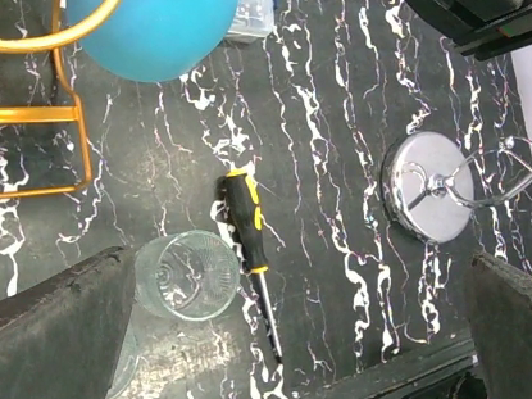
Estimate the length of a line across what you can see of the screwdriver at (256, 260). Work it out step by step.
True size ~ 20.0 cm
Endpoints: (234, 169), (281, 359)
Size in pixels = sqrt((281 - 234)**2 + (359 - 169)**2) = 196 px
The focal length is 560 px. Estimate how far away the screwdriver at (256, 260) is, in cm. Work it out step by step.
Distance = focal length * true size / size in pixels = 560 * 20.0 / 196 = 57.1 cm
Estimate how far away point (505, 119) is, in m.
0.826
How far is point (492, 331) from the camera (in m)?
0.127
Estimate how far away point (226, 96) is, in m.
0.574
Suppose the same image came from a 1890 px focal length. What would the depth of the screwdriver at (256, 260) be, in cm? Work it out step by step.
Distance = focal length * true size / size in pixels = 1890 * 20.0 / 196 = 192.9 cm
